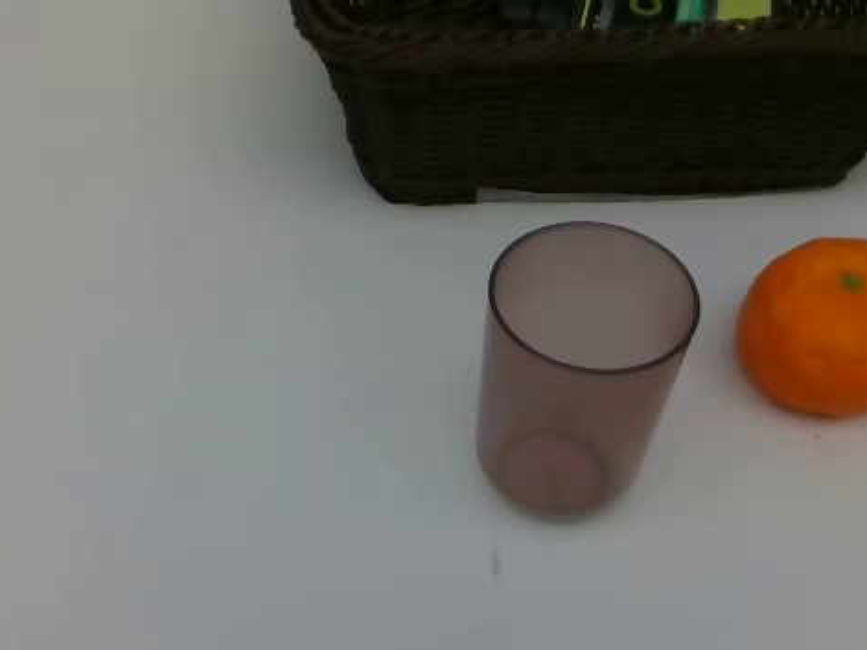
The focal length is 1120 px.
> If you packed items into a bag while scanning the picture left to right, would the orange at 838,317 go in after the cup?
yes
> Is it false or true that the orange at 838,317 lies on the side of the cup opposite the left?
true
